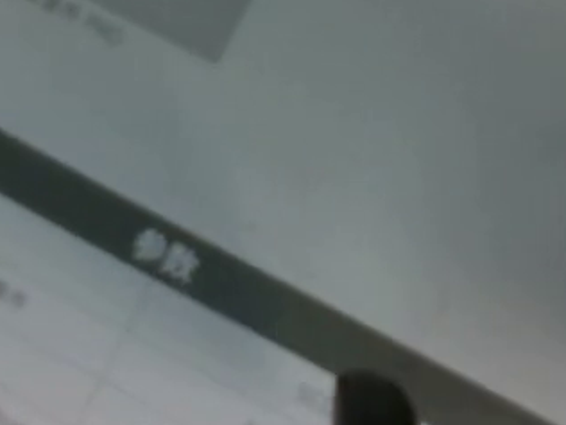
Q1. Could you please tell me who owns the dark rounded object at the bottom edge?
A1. Sorry, the photo can't tell me that.

Q2. please estimate depth for the spot at column 154, row 237
Measure in centimeters. Round it.
A2. 14 centimeters

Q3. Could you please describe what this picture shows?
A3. It is a blurry, tilted close-up of a pale printed page or screen, with a dark grey band carrying light characters, faint table lines below it, and a dark rounded object at the bottom edge.

Q4. Would the grey header bar near column 156, row 248 be more than 27 centimeters from the camera in this shot? (Y/N)
A4. N

